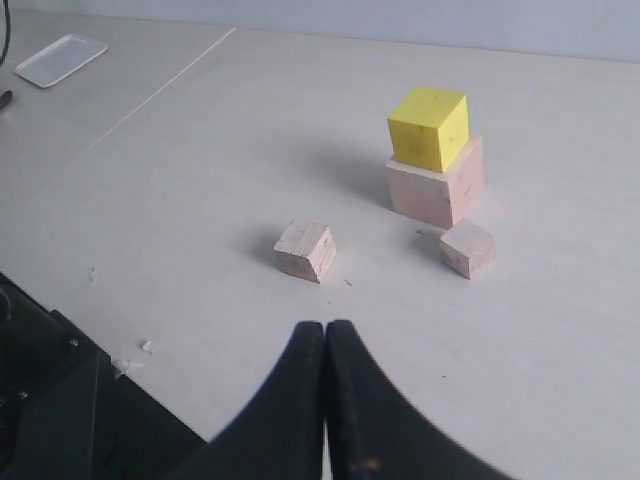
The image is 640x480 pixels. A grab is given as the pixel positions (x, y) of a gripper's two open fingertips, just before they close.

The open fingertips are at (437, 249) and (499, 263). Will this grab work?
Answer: Yes

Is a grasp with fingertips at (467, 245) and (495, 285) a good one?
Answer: No

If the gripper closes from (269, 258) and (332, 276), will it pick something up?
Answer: Yes

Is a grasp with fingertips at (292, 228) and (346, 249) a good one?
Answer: Yes

